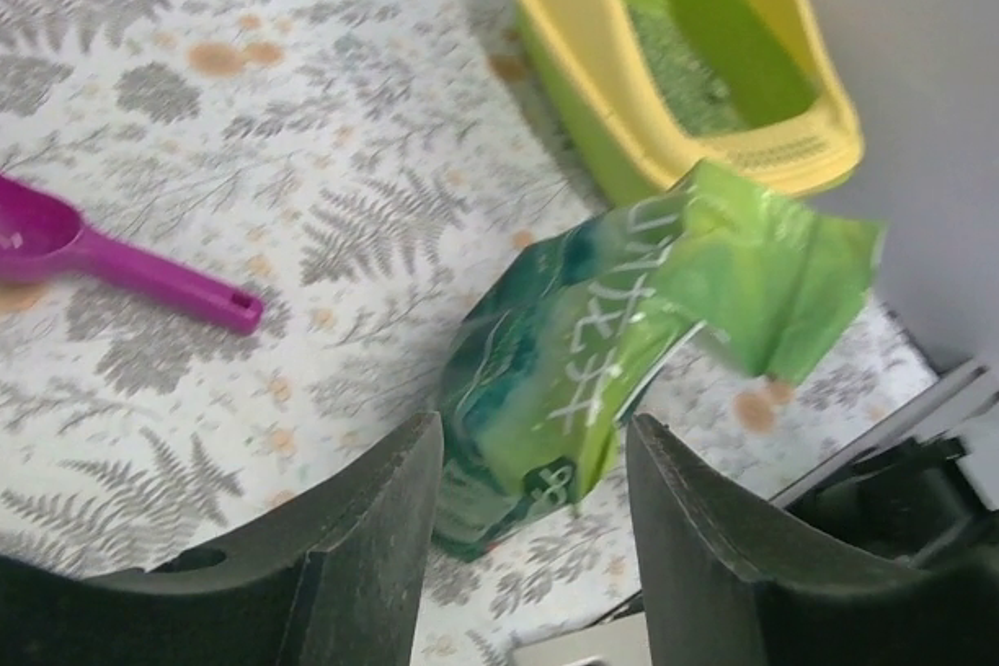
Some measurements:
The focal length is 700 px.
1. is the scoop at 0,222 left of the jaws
Yes
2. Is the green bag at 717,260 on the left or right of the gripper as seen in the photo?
Right
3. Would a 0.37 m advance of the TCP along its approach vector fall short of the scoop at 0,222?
No
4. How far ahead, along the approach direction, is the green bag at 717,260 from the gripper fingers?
18.1 cm
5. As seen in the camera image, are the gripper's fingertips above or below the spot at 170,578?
Above
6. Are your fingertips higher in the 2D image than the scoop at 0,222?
No
